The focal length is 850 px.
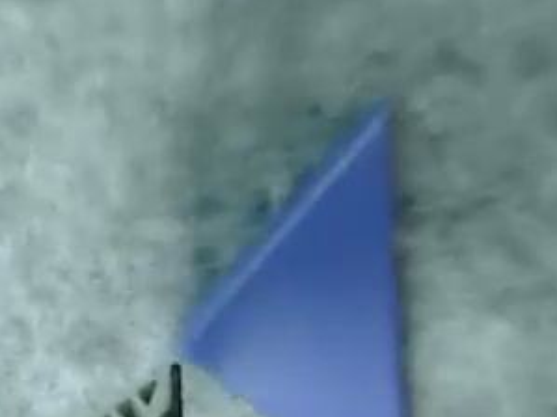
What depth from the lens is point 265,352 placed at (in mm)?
131

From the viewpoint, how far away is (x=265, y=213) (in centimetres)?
12.8

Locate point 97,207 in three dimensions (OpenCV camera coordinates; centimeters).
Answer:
(-2.7, 0.0, 12.6)

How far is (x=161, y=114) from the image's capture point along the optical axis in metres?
0.122

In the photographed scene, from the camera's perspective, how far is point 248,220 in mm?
128

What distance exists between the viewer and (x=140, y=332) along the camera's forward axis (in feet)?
0.437

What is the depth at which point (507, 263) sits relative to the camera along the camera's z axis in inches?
5.22

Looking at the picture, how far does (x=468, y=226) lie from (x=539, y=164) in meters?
0.014

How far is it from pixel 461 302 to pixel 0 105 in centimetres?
7.6

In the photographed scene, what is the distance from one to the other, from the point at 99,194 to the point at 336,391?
0.159ft

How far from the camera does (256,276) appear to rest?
12.6cm

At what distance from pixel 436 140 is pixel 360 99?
1.3 cm

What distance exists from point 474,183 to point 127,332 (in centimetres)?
5.8

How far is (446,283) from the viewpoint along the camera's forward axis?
0.133 m

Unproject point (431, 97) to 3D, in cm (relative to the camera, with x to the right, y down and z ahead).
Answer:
(2.2, -1.6, 12.3)

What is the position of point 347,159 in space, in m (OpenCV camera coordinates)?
(0.010, -0.007, 0.121)

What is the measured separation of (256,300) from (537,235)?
0.146ft

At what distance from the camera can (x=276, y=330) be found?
130 millimetres
